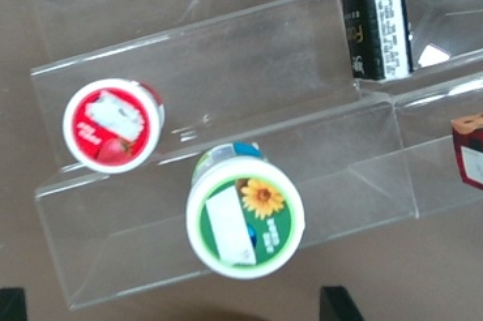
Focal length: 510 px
**Question:** Looking at this frame, should the TCP go left to align with the red-lidded bottle at (112, 125)? Answer yes or no.
**Answer:** Yes

**Question:** Looking at this frame, should the TCP go left to align with the green-marked lid at (243, 209)? Answer yes or no.
**Answer:** No

**Question:** Approach-axis distance from fingertips to the red-lidded bottle at (112, 125), please.
**Answer:** I'd say 5.4 in.

**Question:** i need the depth for the green-marked lid at (243, 209)
**Answer:** About 9.1 in.

